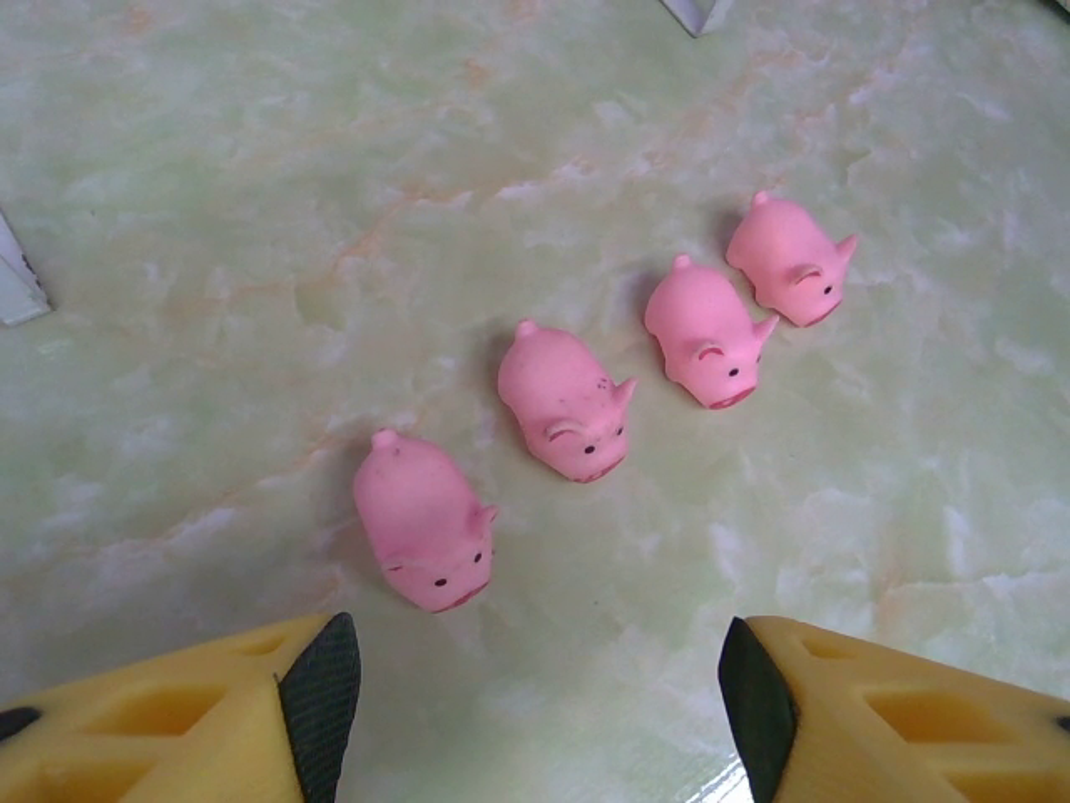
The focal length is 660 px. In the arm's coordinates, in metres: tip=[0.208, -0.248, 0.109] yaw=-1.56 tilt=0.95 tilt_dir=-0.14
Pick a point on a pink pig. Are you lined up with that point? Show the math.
Pink pig: pixel (425, 519)
Going straight down, the gripper lands at: (470, 647)
Gap right in the picture ~ -0.017 m
Gap up in the picture ~ 0.028 m
Picture right, in the arm's axes = (cos(yaw), sin(yaw)) = (cos(-1.56), sin(-1.56)) = (0.011, -1.000)
Picture up, in the arm's axes = (-sin(yaw), cos(yaw)) = (1.000, 0.011)
Move = gap right * picture right + gap up * picture up = -0.017 * (0.011, -1.000) + 0.028 * (1.000, 0.011) = (0.028, 0.017) m
Target = tip + move = (0.208, -0.248) + (0.028, 0.017) = (0.236, -0.231) m
Distance to move = sqrt(0.028**2 + 0.017**2) = 0.033 m
Lined up (within 0.02 m)? 0.033 >= 0.02, so no
